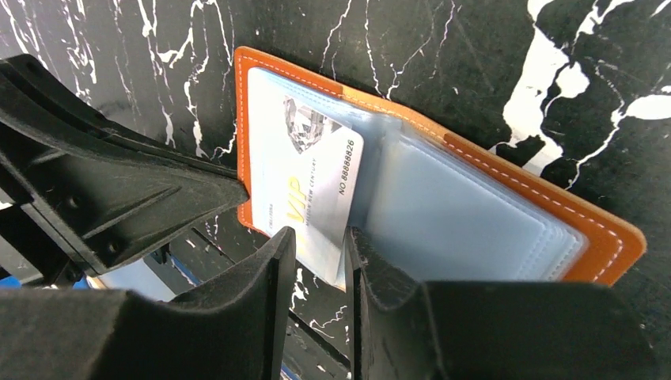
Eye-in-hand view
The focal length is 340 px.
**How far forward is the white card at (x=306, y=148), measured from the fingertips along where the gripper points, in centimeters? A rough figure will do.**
2 cm.

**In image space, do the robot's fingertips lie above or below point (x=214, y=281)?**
Above.

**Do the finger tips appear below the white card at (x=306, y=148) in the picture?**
Yes.

